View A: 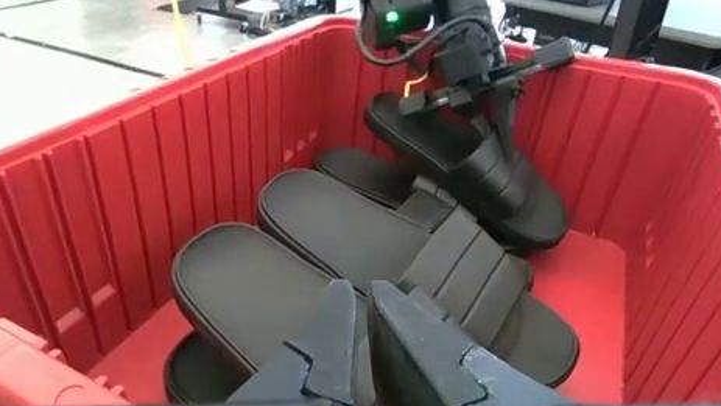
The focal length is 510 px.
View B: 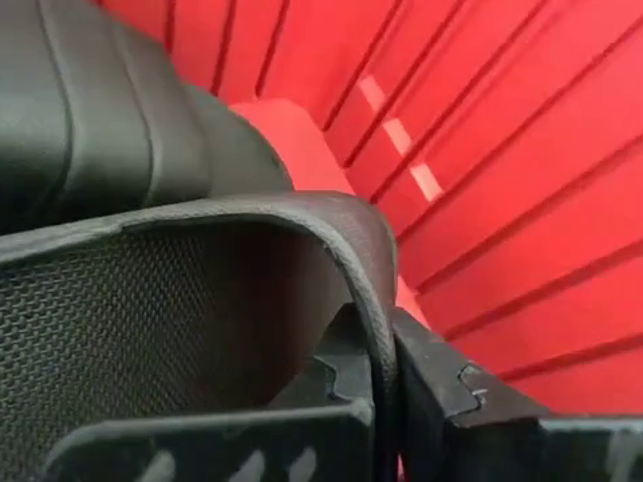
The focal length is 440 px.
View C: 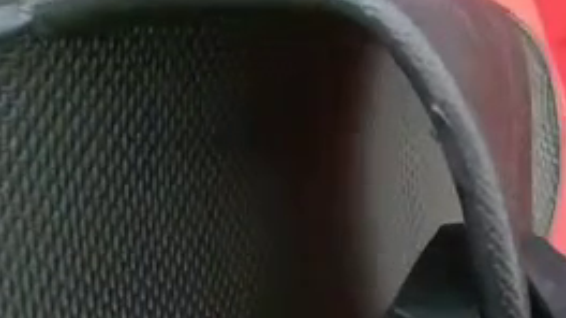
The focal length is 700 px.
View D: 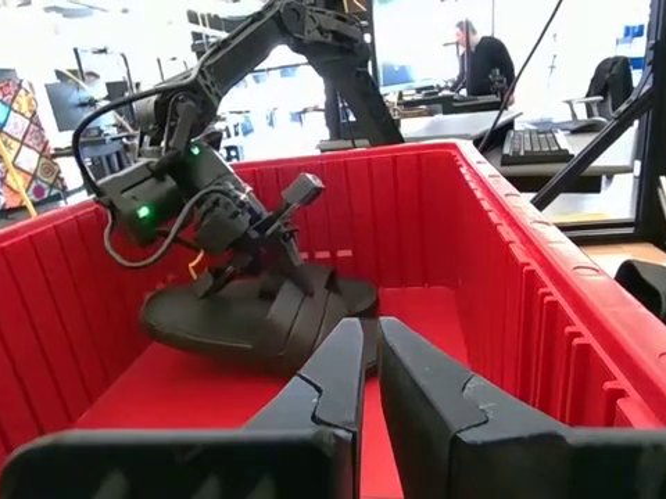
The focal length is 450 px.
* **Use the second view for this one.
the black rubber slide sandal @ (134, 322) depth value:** 12.1 cm
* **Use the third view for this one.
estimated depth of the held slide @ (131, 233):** 14.8 cm
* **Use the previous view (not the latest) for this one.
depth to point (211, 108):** 15.0 cm
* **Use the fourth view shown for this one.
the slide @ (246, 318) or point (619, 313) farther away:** The slide @ (246, 318)
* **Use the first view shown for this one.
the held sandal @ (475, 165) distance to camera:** 54.8 cm
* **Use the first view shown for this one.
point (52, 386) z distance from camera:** 16.5 cm
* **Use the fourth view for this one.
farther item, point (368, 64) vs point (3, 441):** Point (368, 64)
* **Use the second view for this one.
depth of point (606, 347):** 17.3 cm
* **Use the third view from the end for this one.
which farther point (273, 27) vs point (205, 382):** Point (273, 27)
